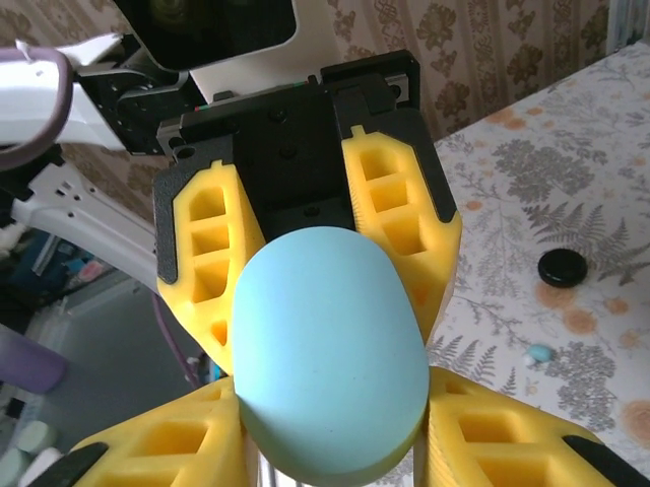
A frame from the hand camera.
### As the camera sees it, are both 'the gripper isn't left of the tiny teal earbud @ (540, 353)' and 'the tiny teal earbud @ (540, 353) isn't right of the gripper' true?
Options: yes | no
no

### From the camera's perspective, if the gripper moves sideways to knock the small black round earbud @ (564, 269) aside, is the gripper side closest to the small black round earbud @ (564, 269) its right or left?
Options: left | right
right

